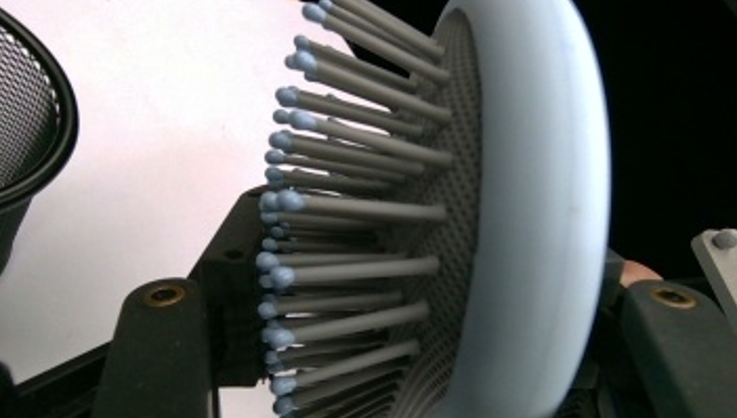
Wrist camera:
Depth comparison between the surface at [38, 234] and the surface at [496, 85]: which is farther?
the surface at [38, 234]
How far off is the surface at [563, 318] from whoever took this picture? A rough figure will do. Spell it out.
six centimetres
Find which of the surface at [38, 143] and the surface at [397, 154] lies farther from the camera.
the surface at [38, 143]
